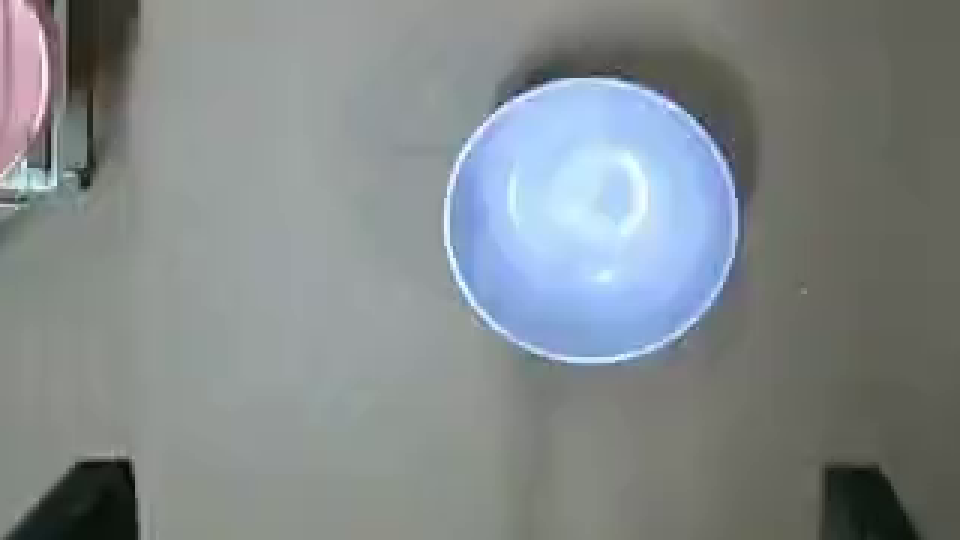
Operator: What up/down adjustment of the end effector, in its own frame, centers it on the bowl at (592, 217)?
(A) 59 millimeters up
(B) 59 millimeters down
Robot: (B) 59 millimeters down
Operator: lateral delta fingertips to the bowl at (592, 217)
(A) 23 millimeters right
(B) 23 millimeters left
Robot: (A) 23 millimeters right
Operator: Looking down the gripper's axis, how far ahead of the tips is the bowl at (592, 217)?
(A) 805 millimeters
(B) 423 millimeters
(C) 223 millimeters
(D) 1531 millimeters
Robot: (B) 423 millimeters
